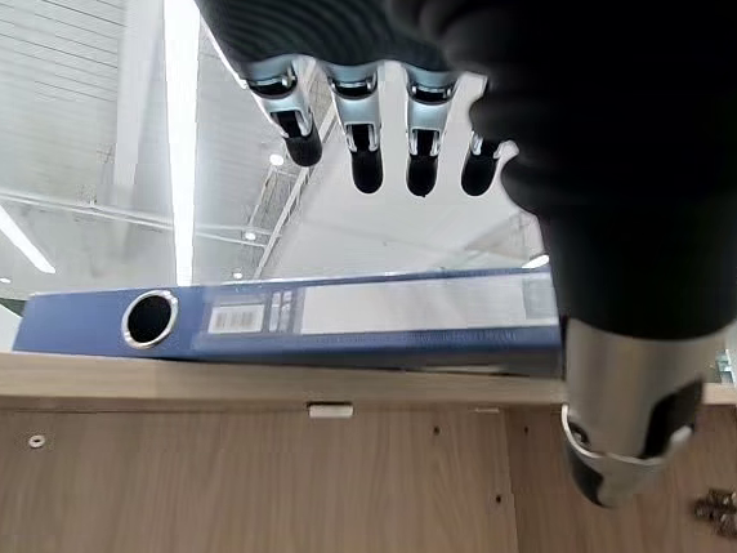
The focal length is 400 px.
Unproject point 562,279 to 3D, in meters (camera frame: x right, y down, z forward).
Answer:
(0.033, 0.000, 0.067)

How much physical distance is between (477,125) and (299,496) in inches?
17.93

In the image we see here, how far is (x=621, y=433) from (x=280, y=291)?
0.162 metres

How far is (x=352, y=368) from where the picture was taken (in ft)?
0.736

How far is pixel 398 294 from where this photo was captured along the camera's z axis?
189 mm

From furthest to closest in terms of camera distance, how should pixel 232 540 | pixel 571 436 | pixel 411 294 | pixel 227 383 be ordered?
pixel 232 540 > pixel 227 383 > pixel 411 294 > pixel 571 436

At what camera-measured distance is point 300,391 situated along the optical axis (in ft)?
0.731

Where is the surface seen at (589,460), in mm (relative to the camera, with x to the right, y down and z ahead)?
(47, 39, 82)

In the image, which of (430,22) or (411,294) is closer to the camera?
(430,22)

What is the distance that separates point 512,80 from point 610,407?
59 millimetres

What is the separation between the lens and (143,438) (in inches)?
14.97

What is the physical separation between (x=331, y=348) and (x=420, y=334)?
44 millimetres

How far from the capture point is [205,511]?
0.387 m

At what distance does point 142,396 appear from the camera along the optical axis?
8.01 inches

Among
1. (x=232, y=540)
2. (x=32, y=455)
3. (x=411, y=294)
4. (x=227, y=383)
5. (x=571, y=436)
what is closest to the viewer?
(x=571, y=436)

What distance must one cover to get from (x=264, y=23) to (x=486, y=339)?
0.137 metres

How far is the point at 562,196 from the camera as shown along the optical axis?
0.059m

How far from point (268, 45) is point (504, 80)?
0.057 metres

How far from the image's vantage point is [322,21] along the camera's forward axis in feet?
0.270

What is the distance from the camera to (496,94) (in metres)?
0.061

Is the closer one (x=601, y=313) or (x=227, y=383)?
(x=601, y=313)

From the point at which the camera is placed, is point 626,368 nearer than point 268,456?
Yes

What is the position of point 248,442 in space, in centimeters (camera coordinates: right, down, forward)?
(-12.4, 17.2, 42.1)
